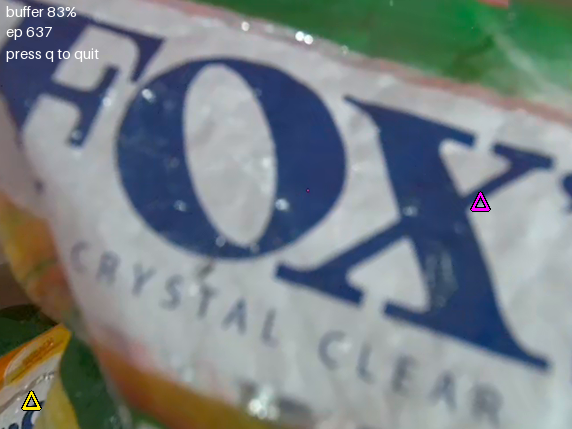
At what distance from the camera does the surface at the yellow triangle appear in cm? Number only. 20.1
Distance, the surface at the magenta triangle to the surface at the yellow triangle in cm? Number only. 18.8
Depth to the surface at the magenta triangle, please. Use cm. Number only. 5.3
